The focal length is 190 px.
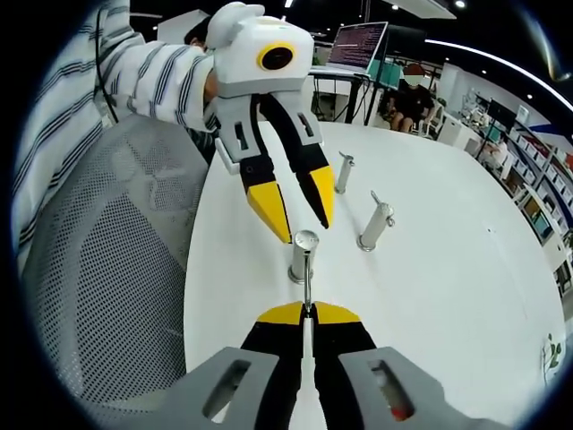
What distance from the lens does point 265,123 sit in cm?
49.3

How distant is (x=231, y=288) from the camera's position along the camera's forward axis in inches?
7.03

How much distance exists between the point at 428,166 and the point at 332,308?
514 mm

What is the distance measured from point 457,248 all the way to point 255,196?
325 millimetres

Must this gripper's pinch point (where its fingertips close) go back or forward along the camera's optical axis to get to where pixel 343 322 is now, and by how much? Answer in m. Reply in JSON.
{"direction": "back", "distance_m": 0.042}

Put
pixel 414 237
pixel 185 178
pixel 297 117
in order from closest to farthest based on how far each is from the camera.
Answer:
pixel 297 117 < pixel 414 237 < pixel 185 178

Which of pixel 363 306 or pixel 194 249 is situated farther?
pixel 194 249

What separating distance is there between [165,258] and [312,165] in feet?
0.747

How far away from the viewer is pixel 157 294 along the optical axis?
17.3 centimetres

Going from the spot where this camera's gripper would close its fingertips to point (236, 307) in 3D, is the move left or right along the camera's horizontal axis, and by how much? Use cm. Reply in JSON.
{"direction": "left", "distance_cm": 6.6}

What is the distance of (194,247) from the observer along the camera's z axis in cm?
20.7

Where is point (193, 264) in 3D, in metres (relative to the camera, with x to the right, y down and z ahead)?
(-0.122, 0.053, 0.191)

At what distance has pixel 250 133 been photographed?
0.132 metres

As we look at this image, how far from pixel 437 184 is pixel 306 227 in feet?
1.179

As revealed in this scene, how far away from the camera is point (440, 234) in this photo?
256 millimetres

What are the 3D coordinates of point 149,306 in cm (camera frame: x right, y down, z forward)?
(-17.6, 10.3, 15.3)

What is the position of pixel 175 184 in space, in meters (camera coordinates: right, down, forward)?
(-0.198, -0.056, 0.252)

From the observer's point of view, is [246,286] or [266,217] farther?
[246,286]

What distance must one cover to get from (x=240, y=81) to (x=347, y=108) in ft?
2.641

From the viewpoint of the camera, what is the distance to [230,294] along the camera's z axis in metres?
0.174

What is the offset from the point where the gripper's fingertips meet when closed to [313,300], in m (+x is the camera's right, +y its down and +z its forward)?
(0.011, 0.020, 0.053)

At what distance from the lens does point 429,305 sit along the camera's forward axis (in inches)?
6.84

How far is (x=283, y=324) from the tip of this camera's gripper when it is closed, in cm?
4.7

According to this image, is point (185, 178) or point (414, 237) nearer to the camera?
point (414, 237)

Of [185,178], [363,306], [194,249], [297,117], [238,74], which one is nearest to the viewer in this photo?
[238,74]

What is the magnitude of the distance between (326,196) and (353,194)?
0.165 metres

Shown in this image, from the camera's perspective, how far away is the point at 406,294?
0.611ft
